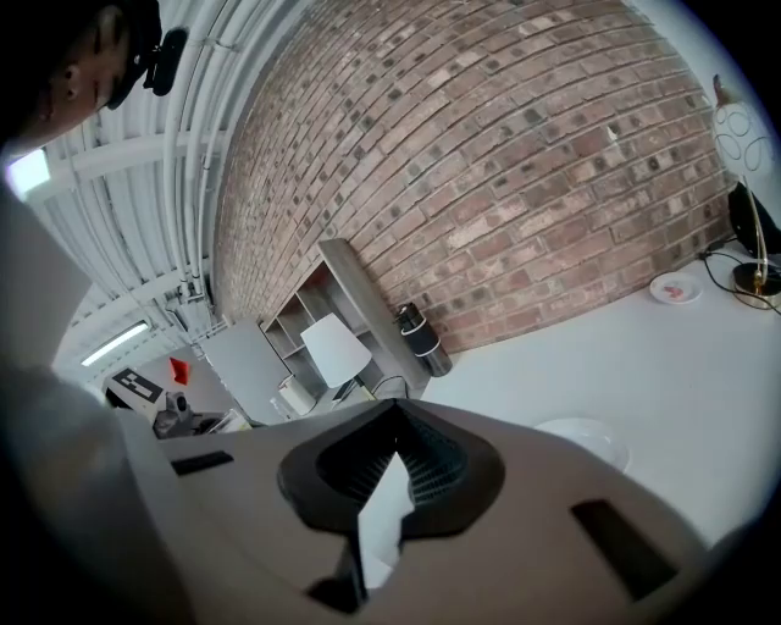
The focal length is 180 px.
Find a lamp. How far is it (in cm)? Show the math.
Position in the image: (339, 357)
Endpoints: (321, 373), (366, 348)
Size in the image = sqrt((366 - 321)^2 + (373 - 348)^2) = 51 px
True size: about 14.4 cm
Depth = focal length * true size / size in the image = 180 * 14.4 / 51 = 50.8 cm
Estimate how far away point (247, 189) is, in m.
0.818
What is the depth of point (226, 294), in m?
1.819
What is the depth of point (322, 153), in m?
0.530
